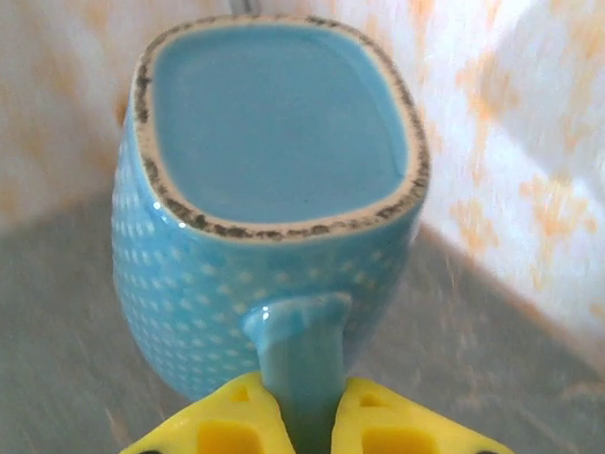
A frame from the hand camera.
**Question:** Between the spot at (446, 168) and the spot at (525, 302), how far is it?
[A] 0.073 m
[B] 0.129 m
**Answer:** B

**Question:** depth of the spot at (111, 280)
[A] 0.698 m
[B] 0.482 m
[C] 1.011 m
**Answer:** B

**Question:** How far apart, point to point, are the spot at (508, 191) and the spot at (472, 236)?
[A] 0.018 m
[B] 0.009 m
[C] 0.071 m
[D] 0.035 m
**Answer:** C

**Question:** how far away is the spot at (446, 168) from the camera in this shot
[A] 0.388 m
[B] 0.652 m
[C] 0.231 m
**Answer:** A

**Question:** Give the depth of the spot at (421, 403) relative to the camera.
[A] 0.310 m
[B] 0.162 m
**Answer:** A

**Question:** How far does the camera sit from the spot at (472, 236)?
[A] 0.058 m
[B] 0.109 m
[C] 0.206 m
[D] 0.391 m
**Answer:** D

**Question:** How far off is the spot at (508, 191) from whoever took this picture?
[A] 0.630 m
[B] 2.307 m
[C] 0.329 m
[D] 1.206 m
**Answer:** C

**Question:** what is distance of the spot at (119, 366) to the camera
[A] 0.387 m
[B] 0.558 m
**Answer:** A

